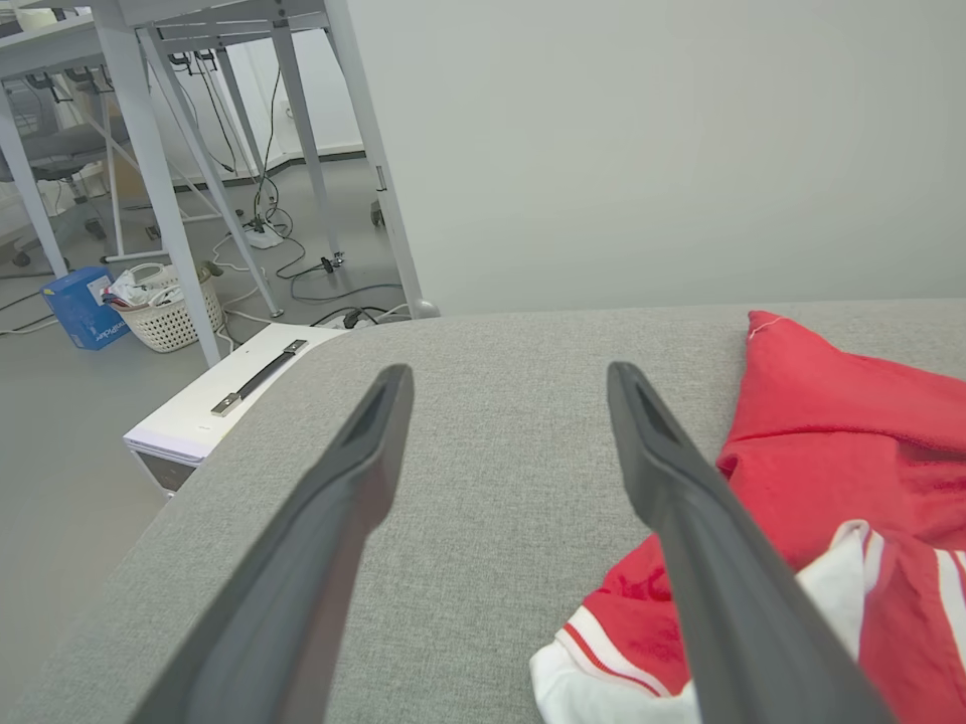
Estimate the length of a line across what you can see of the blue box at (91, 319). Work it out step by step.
Actual span ≈ 21.5 cm
Endpoints: (71, 274), (103, 346)
Span in the image = √((103 − 71)² + (346 − 274)²) = 79 px
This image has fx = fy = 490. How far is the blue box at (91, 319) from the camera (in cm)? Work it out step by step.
Depth = focal length × actual span / span in the image = 490 × 21.5 / 79 = 133.4 cm
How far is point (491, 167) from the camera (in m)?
0.63
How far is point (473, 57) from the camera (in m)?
0.56
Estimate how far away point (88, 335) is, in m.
1.36
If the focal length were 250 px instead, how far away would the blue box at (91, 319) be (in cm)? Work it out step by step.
Depth = focal length × actual span / span in the image = 250 × 21.5 / 79 = 68.0 cm
